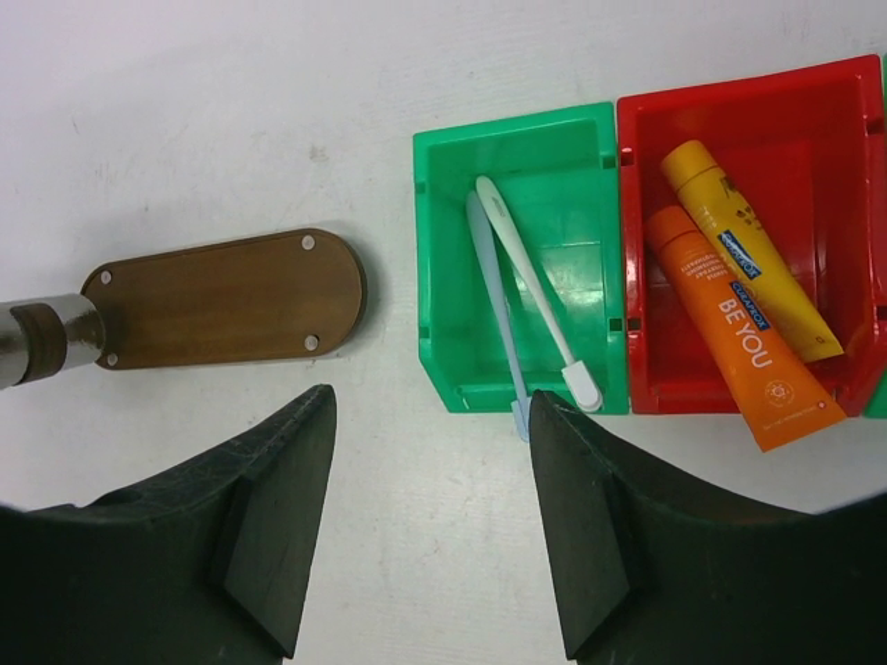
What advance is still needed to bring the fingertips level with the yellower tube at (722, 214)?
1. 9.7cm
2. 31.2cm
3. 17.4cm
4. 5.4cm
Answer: 3.
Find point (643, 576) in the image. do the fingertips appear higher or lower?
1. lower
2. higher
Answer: 2.
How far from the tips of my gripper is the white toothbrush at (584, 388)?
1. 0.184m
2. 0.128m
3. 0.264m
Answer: 1.
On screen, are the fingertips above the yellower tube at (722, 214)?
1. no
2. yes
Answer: 1.
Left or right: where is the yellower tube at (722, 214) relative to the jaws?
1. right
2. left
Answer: 1.
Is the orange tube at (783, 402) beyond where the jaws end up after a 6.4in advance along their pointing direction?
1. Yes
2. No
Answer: 2.
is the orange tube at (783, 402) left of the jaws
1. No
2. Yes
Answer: 1.
